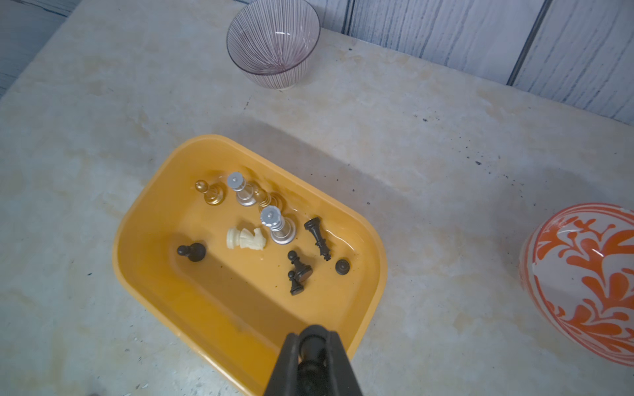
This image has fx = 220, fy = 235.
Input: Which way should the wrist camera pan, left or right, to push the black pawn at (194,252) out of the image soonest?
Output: Right
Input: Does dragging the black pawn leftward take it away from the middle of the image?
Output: Yes
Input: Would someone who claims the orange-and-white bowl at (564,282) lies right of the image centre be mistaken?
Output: No
